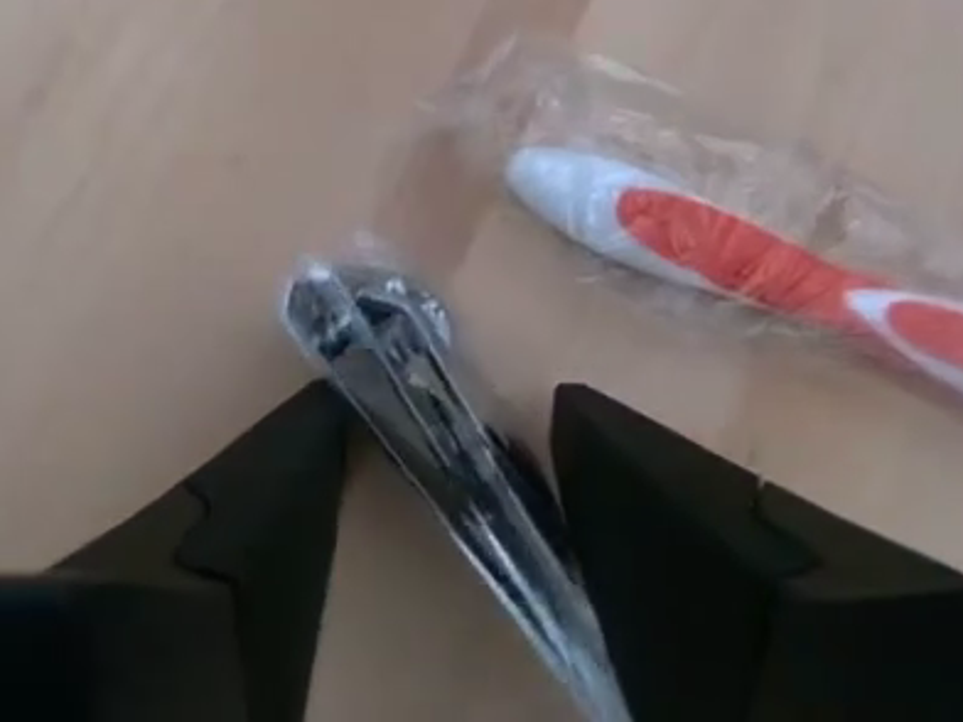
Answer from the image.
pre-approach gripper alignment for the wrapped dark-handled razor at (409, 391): 0.6 centimeters left / 1.4 centimeters up.
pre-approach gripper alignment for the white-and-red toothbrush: 4.6 centimeters right / 2.1 centimeters up.
